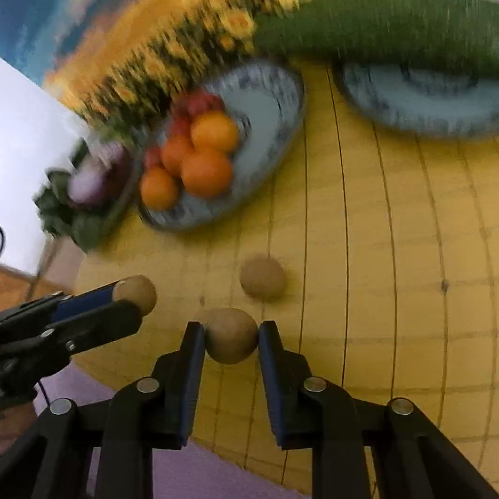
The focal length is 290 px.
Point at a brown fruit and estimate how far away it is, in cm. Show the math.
Position in the image: (262, 276)
Edge pixels: (240, 271), (285, 284)
Apparent size = sqrt((285 - 240)^2 + (284 - 271)^2) = 47 px
Physical size: about 2.5 cm
Distance from the camera = focal length * physical size / apparent size = 290 * 2.5 / 47 = 15.4 cm
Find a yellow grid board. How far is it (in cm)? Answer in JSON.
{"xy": [438, 265], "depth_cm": 10.7}
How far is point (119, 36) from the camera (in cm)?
22.6
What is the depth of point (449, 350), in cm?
9.2
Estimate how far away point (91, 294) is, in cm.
15.9
